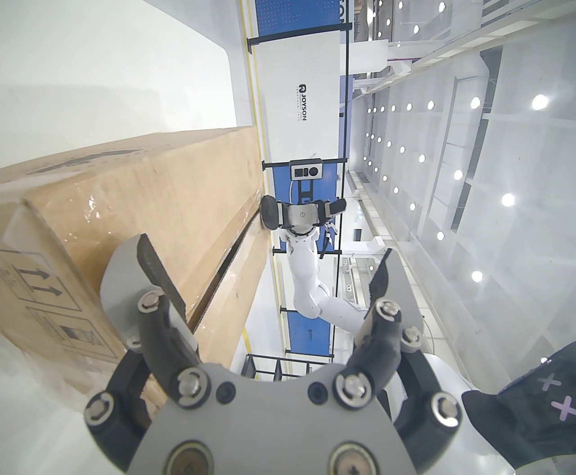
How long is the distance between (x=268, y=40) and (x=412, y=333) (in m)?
3.261

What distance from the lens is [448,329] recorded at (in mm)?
4188

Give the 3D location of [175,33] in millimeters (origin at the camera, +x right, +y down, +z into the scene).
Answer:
(-178, -371, 358)

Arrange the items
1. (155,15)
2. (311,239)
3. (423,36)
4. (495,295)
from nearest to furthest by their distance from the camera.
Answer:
(155,15) → (311,239) → (495,295) → (423,36)

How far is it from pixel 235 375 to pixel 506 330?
4.902 m

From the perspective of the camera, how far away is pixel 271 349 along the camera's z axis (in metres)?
3.585

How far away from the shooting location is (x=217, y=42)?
1.764 m

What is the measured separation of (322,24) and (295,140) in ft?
3.961

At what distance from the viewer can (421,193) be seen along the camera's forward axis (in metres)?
4.978

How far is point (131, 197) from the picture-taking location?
0.108m

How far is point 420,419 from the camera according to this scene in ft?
0.188

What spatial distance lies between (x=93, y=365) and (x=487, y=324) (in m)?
5.148

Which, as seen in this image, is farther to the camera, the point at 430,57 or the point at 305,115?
the point at 430,57

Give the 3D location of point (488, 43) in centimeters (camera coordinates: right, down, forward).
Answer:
(335.3, -311.3, 289.2)

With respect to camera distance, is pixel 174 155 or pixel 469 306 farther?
pixel 469 306

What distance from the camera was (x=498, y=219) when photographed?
11.040 feet

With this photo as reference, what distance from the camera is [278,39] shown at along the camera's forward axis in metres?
2.317

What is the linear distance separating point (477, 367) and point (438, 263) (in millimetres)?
2101

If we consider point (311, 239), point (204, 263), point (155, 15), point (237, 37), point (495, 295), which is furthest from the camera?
point (495, 295)

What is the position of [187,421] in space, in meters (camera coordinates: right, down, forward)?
(-0.021, 0.044, 0.050)

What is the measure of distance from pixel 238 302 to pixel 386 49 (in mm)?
5482

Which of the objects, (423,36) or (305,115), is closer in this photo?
(305,115)

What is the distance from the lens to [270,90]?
8.469 ft
